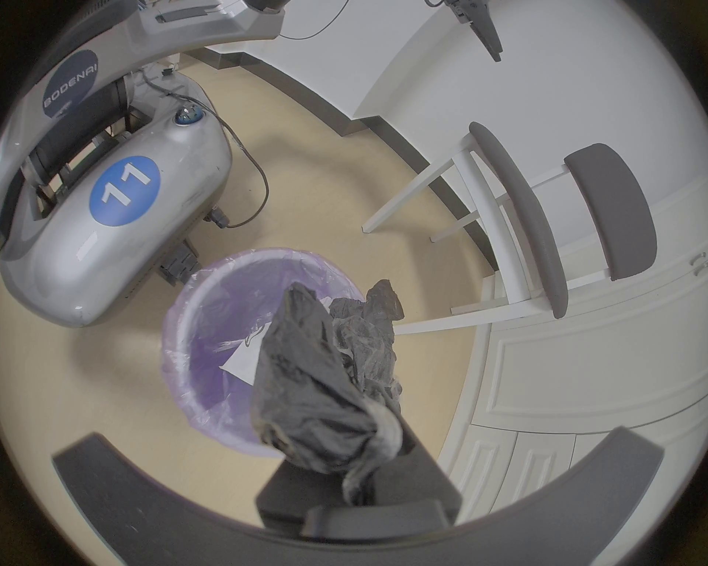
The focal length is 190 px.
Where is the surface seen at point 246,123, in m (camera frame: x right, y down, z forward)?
(-0.391, -0.580, 0.507)

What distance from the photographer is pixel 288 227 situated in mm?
490

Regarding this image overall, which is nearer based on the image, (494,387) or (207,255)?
(207,255)

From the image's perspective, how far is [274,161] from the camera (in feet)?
1.720

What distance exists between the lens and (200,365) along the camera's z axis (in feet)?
0.507

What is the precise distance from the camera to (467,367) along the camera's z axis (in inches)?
28.28

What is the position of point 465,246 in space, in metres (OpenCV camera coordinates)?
(0.652, -0.214, 1.008)

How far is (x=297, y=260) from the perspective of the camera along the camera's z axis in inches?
8.97

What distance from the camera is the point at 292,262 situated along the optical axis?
229 mm

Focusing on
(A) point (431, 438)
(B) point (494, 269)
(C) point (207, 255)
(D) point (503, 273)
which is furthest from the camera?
(B) point (494, 269)

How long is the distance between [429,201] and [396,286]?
61.0 cm

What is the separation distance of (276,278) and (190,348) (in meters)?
0.134

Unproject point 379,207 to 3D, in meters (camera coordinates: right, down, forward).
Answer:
(0.101, -0.294, 0.707)

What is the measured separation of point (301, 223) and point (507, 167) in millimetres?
491

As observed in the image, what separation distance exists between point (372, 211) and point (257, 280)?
21.87 inches

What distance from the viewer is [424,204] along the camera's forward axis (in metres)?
0.898

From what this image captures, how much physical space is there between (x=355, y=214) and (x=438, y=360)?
0.601 metres

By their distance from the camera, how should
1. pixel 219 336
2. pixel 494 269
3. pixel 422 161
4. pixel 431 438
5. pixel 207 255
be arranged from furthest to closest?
pixel 494 269
pixel 422 161
pixel 431 438
pixel 207 255
pixel 219 336

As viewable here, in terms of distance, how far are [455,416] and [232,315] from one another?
2.667 feet

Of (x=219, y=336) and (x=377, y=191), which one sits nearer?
(x=219, y=336)

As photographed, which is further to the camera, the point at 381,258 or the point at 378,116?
the point at 378,116

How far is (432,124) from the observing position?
2.356ft

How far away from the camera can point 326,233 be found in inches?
21.57
